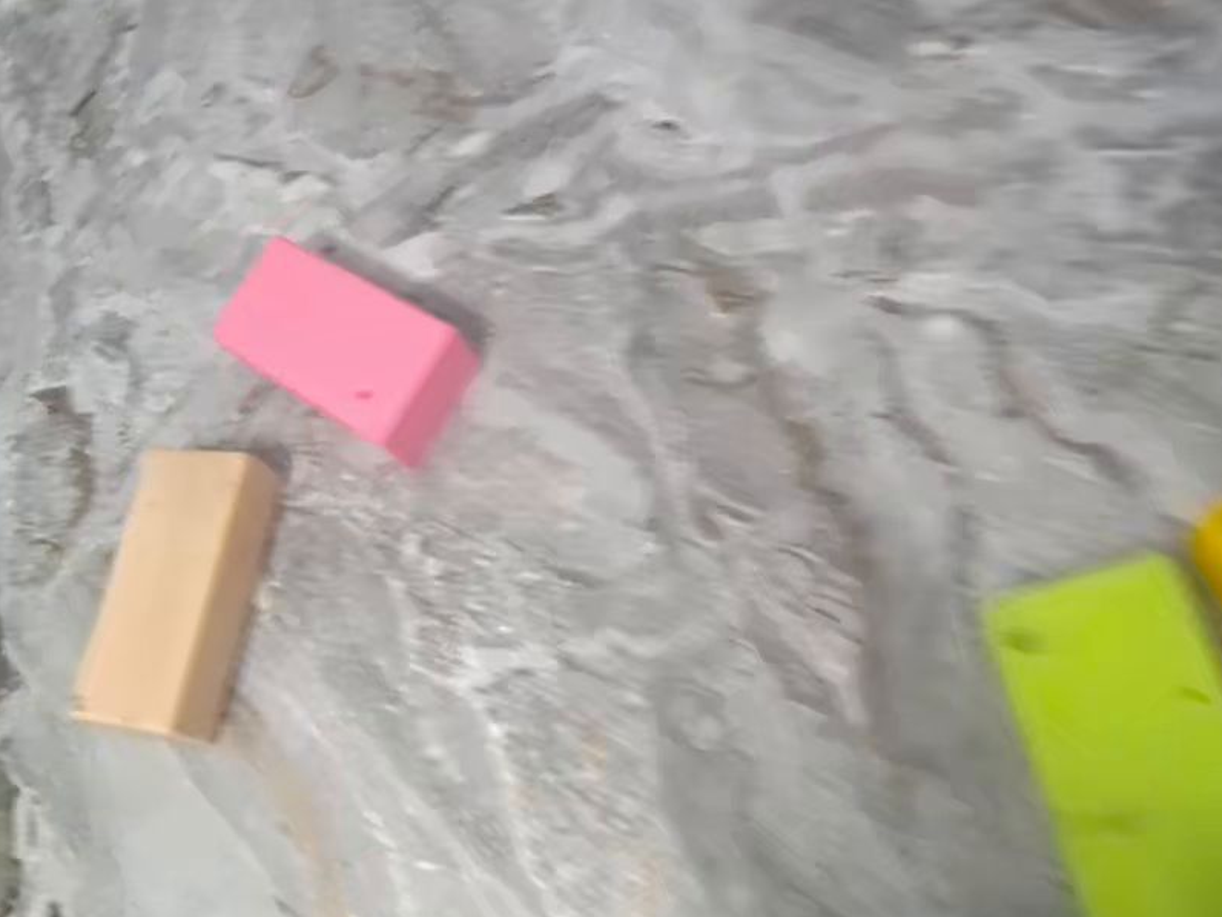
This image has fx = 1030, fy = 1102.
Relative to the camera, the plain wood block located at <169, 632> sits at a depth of 0.220m.
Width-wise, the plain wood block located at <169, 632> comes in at 0.032m.
